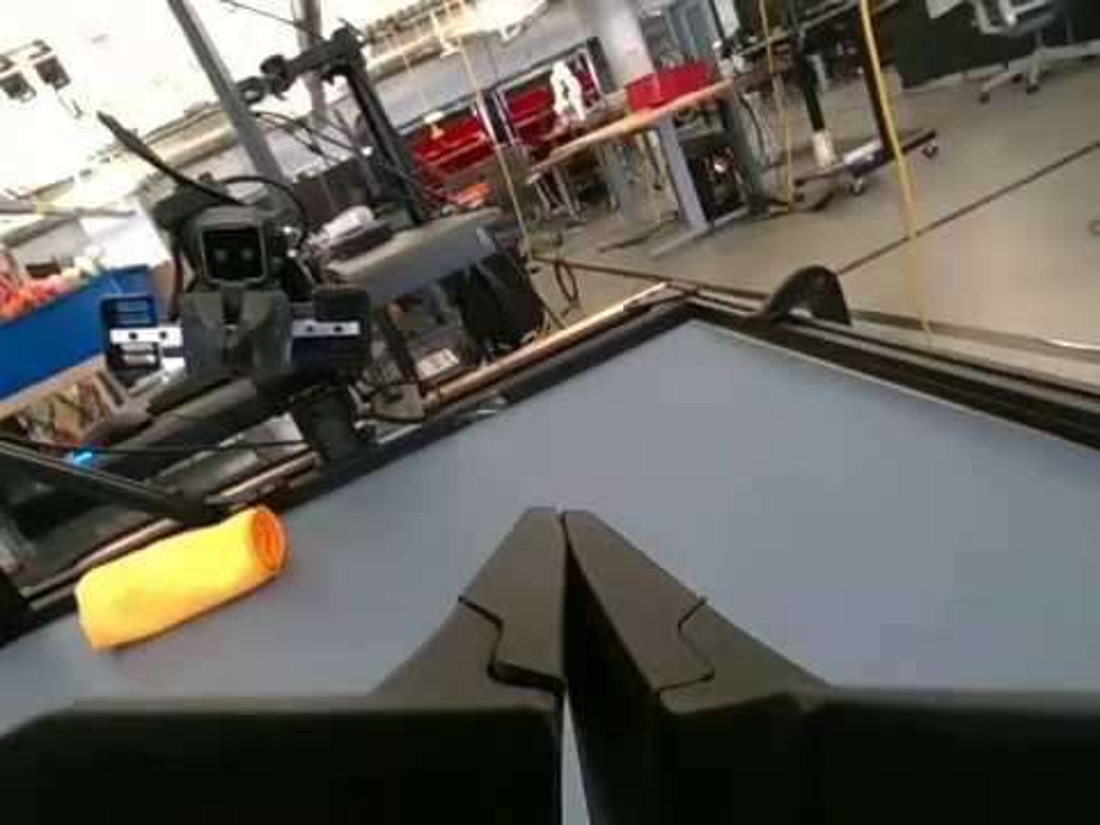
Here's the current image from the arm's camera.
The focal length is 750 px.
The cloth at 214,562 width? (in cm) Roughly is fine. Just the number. 6
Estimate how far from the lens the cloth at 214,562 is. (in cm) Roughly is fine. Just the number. 58
